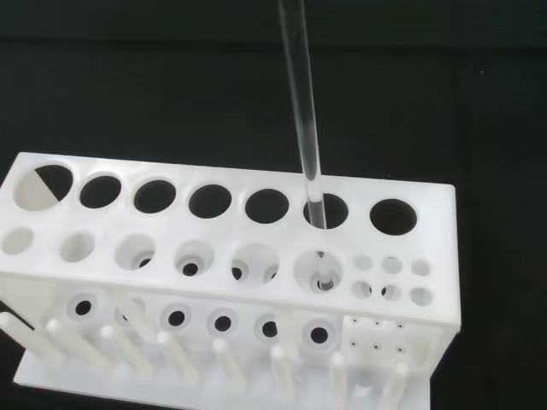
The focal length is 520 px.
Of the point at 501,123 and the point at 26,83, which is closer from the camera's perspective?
the point at 501,123

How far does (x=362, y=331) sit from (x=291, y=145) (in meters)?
0.155

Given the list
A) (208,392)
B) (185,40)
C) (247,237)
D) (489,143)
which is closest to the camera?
(247,237)

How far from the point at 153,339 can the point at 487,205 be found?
0.741 ft

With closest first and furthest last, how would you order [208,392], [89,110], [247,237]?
[247,237]
[208,392]
[89,110]

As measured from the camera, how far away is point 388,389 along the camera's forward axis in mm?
245

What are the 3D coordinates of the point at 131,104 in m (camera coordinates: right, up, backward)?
(-0.116, 0.081, -0.419)

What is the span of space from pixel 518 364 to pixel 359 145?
0.574ft

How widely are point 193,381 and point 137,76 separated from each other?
0.265 metres

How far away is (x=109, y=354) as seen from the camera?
0.972ft

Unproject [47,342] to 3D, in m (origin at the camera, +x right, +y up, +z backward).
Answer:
(-0.122, -0.073, -0.281)

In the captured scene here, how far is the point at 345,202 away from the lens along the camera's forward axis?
9.77 inches

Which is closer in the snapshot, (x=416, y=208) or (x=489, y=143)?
(x=416, y=208)

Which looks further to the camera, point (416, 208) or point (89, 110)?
point (89, 110)

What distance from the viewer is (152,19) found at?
47.8 centimetres

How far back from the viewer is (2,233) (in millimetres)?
254

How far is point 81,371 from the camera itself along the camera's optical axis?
29.7 cm

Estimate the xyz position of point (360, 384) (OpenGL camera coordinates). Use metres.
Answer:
(0.044, -0.095, -0.277)

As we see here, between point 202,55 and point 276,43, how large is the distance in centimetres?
6.4

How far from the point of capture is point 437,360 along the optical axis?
0.254 m

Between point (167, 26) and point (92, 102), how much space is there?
0.104 metres

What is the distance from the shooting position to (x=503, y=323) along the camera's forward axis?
30.0 centimetres

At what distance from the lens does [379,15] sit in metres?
0.458
